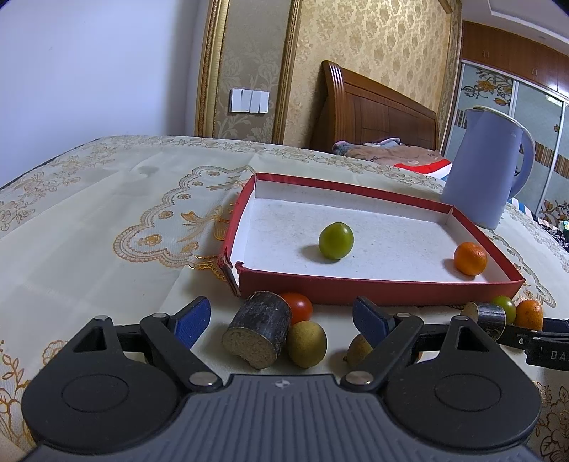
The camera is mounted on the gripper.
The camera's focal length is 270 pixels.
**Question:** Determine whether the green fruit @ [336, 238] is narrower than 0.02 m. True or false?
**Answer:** False

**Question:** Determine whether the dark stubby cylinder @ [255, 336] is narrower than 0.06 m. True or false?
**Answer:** True

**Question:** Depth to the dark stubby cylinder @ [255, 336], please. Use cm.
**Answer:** That's 13.5 cm.

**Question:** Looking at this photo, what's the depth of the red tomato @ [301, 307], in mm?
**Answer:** 169 mm or so.

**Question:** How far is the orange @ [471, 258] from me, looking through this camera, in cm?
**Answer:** That's 24.6 cm.

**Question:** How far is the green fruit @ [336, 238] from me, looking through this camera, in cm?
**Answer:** Somewhere near 24.0 cm.

